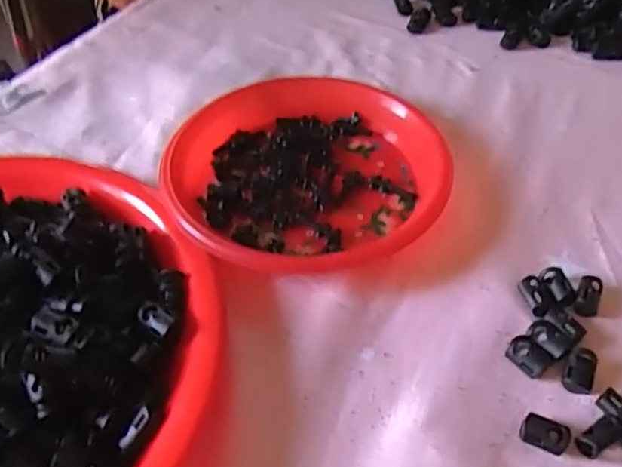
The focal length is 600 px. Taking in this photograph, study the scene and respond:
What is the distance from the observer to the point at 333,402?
277mm

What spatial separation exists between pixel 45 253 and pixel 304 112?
191 mm

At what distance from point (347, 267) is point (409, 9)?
0.26 m

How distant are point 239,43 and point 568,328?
32.2 cm

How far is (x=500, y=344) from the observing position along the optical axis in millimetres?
290

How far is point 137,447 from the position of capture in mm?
256

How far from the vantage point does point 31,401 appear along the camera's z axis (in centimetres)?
25.3

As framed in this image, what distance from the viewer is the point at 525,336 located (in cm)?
28.5

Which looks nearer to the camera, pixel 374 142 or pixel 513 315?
pixel 513 315

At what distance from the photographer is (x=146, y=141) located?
39.9cm

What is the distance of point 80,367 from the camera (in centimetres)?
26.0

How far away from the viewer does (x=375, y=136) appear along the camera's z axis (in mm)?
393

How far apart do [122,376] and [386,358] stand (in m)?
0.12

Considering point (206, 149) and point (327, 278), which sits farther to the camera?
point (206, 149)

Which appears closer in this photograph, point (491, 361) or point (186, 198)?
point (491, 361)

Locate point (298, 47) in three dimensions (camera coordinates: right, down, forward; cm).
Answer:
(-1.0, -14.3, 46.2)

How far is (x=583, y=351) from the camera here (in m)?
0.28

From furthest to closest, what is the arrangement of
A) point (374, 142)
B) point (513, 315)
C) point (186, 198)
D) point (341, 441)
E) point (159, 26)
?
point (159, 26), point (374, 142), point (186, 198), point (513, 315), point (341, 441)

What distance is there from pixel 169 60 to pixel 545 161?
0.28m

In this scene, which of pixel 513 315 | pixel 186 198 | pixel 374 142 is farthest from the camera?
pixel 374 142

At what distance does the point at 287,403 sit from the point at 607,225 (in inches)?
8.19

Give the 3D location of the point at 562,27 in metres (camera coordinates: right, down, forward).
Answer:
(0.193, -0.157, 0.449)

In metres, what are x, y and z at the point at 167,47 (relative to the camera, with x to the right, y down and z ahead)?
(-0.110, -0.143, 0.468)
